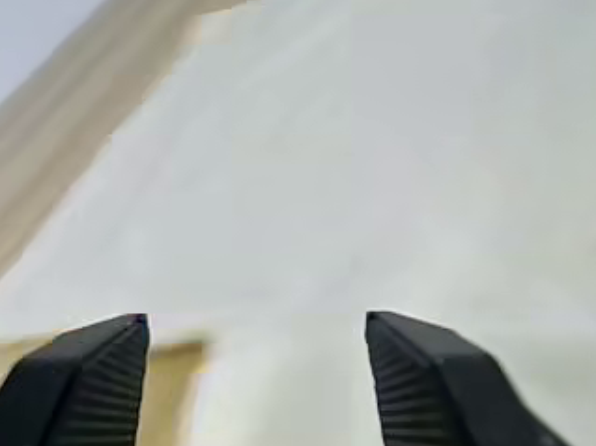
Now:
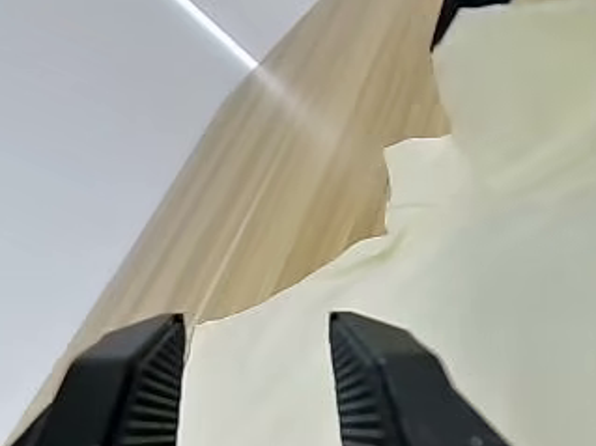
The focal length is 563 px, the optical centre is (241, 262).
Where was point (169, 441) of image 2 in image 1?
on the gripper
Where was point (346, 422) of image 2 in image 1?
on the gripper
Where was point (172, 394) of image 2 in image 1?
on the gripper
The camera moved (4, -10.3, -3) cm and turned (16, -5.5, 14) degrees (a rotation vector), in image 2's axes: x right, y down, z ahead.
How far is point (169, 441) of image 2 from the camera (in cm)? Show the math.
Match in image 1: it moves with the camera, so can't triangulate
Depth by eye ≈ 8.3 cm
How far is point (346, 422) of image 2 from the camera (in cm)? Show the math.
Match in image 1: it moves with the camera, so can't triangulate
Depth by eye ≈ 8.7 cm
